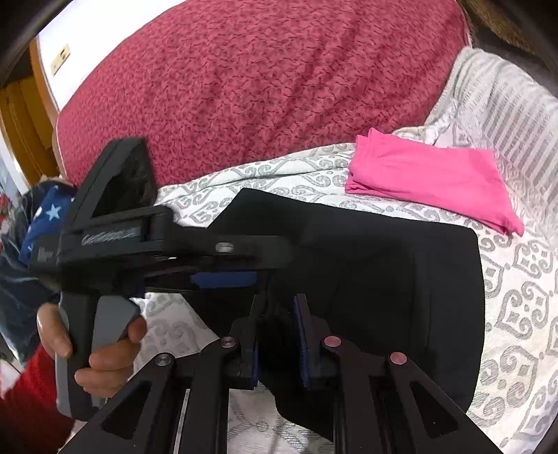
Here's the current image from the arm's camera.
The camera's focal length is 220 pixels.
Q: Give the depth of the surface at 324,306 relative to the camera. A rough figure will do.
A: about 16 cm
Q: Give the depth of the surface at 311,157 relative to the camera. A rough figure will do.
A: about 37 cm
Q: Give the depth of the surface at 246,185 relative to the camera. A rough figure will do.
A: about 38 cm
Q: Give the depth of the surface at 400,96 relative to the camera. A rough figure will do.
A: about 30 cm
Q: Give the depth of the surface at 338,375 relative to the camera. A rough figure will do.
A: about 6 cm
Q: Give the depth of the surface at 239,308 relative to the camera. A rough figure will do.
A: about 20 cm
